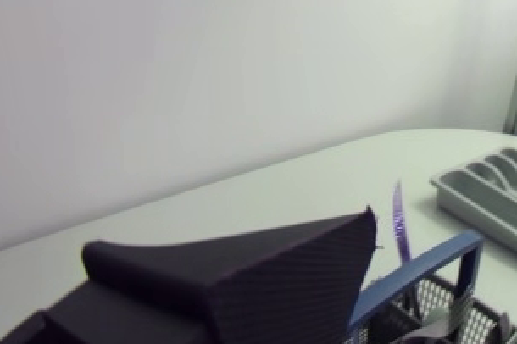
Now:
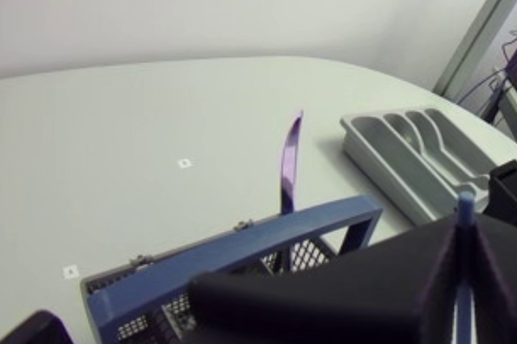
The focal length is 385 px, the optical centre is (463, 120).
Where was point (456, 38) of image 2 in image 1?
[510, 74]
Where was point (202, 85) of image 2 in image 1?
[298, 181]
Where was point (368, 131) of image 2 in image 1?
[456, 183]
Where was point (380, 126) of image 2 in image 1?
[465, 176]
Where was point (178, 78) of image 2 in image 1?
[274, 180]
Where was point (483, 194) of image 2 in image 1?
out of view
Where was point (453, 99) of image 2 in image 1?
out of view
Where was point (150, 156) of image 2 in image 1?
hidden
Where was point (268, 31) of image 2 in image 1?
[341, 119]
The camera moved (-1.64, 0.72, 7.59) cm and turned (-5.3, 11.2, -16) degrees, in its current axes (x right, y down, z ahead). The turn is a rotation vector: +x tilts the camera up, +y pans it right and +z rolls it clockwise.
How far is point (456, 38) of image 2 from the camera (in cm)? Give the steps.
In image 1: (510, 74)
Lens distortion: small
With the camera's turn undone = (510, 74) rotated by (5.3, -11.2, 16) degrees = (451, 43)
Shift in x = 451 - 456 = -5 px, too small to triangulate
Depth by eye ≈ 143.7 cm
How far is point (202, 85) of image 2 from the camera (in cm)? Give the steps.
In image 1: (298, 181)
Lens distortion: too large to triangulate
Depth by eye ≈ 56.1 cm
